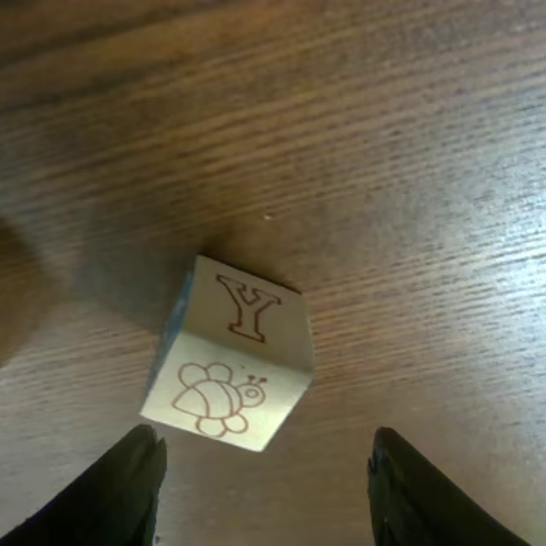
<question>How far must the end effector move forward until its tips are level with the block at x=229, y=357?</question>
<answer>About 0.6 in along the axis.</answer>
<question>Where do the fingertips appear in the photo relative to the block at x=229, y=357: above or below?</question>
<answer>In the photo, the fingertips are below the block at x=229, y=357.</answer>
